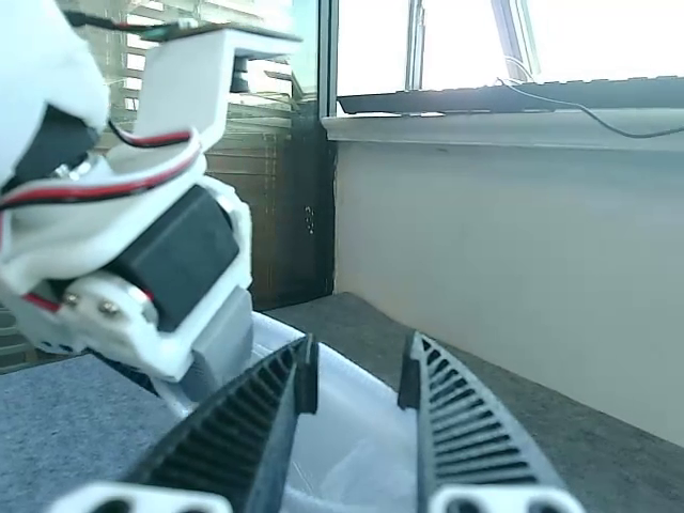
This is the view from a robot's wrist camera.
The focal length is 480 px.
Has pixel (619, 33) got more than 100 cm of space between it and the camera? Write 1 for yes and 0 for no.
0
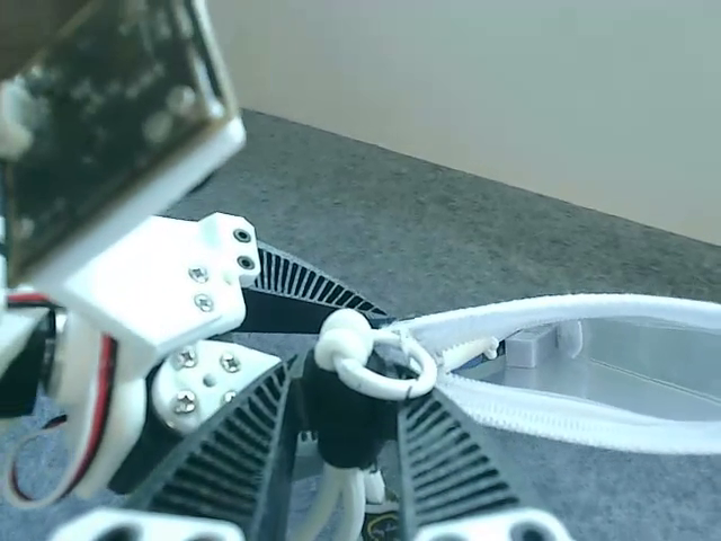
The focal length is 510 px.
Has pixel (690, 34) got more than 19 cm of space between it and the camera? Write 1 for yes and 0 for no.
1
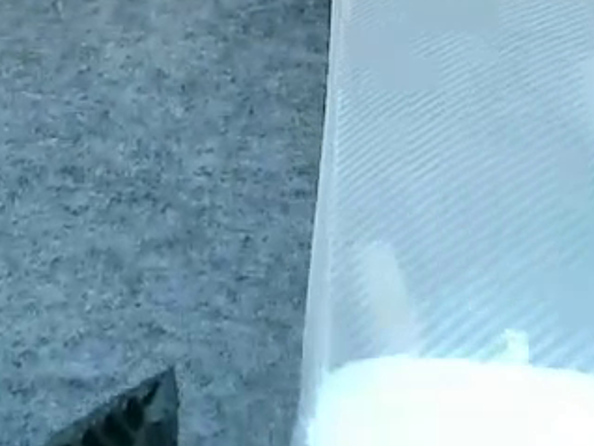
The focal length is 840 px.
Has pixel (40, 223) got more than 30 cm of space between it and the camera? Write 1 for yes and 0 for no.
0
